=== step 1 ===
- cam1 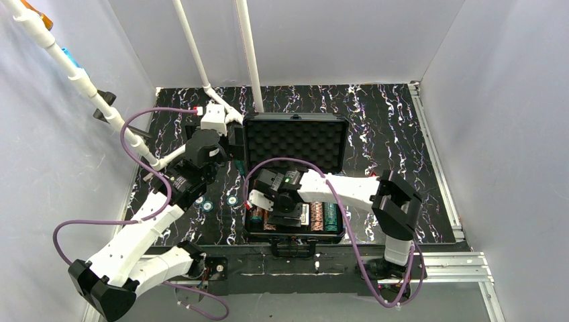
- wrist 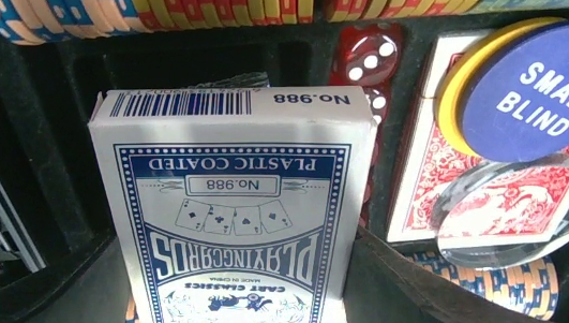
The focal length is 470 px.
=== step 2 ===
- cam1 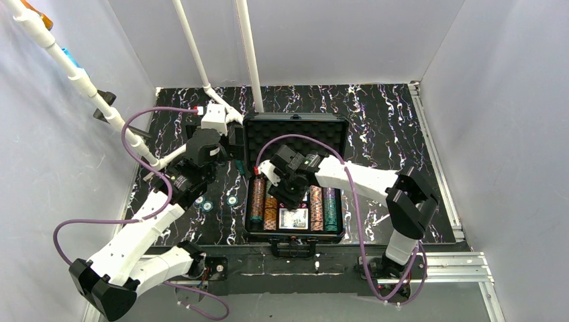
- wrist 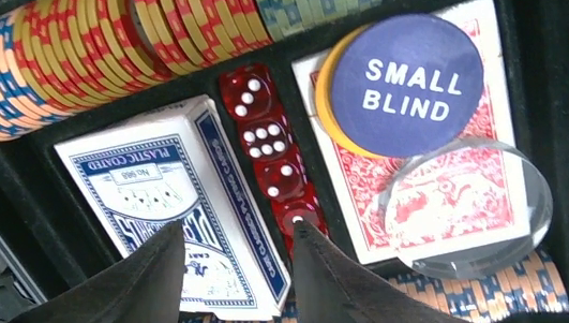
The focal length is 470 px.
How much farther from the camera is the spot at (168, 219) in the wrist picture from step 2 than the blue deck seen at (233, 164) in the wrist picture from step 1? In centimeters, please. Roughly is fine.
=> 7 centimetres.
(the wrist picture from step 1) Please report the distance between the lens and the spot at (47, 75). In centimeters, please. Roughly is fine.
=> 12 centimetres.
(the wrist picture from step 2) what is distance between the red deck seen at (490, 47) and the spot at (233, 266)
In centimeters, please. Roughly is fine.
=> 12 centimetres.
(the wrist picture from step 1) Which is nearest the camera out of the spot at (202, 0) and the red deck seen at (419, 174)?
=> The spot at (202, 0).
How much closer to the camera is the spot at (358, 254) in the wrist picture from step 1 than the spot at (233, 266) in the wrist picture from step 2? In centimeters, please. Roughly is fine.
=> 6 centimetres.
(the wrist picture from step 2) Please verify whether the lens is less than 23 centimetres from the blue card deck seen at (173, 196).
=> Yep.
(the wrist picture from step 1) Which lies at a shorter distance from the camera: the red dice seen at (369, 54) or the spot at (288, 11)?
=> The spot at (288, 11).
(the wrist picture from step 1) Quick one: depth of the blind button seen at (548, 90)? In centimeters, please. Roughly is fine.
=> 14 centimetres.
